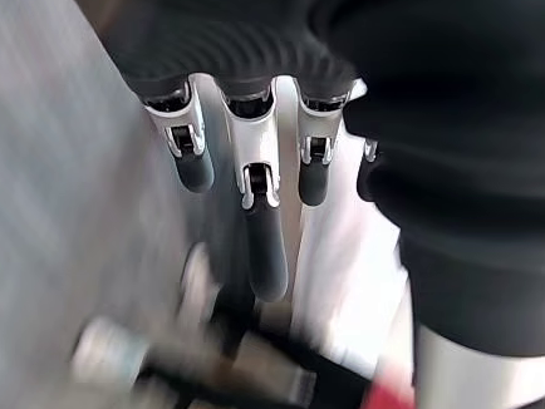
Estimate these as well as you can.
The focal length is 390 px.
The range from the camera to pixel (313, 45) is 3.2 in.
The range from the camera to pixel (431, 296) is 3.3 in.
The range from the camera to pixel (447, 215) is 2.7 in.
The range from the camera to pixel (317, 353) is 49.5 in.
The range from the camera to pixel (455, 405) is 3.7 in.
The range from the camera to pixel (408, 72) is 2.5 in.
